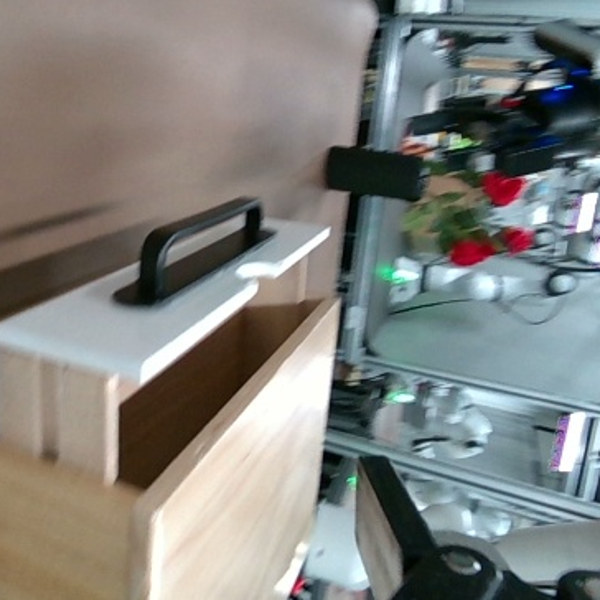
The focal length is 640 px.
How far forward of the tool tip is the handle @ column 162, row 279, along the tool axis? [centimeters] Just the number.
19.3
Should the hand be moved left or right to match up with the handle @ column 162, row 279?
left
